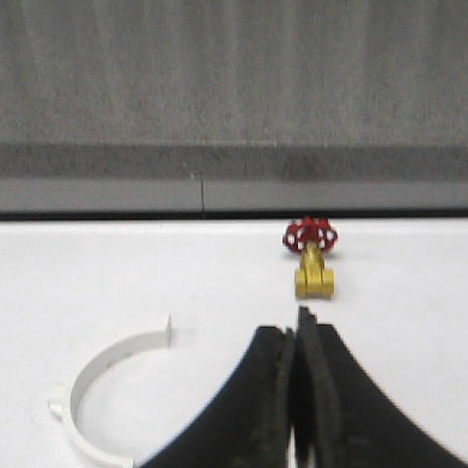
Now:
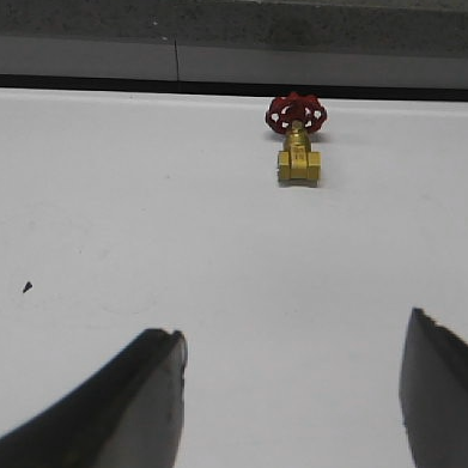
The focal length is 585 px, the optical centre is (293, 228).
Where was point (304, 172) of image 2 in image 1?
[319, 288]
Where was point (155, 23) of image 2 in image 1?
[184, 164]
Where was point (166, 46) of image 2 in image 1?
[194, 183]
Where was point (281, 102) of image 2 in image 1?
[297, 227]
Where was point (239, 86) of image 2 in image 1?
[259, 214]
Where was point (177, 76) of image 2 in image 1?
[202, 206]
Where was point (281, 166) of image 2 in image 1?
[298, 283]
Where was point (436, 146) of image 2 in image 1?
[441, 262]
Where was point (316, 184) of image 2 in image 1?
[331, 298]
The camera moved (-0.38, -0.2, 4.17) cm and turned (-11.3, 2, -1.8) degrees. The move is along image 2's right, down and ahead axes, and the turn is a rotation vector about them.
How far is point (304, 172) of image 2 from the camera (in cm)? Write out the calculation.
Same point in image 1: (319, 288)
Lens distortion: small
Corrected for the turn = (319, 288) rotated by (11.3, -2, 1.8) degrees = (298, 173)
Disparity in x = 298 − 304 = -6 px, too small to triangulate
Estimated depth ≈ 47.4 cm
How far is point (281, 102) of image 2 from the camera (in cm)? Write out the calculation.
Same point in image 1: (297, 227)
Lens distortion: small
Corrected for the turn = (297, 227) rotated by (11.3, -2, 1.8) degrees = (278, 110)
Disparity in y = 110 − 102 = 8 px, too small to triangulate
Estimated depth ≈ 49.2 cm
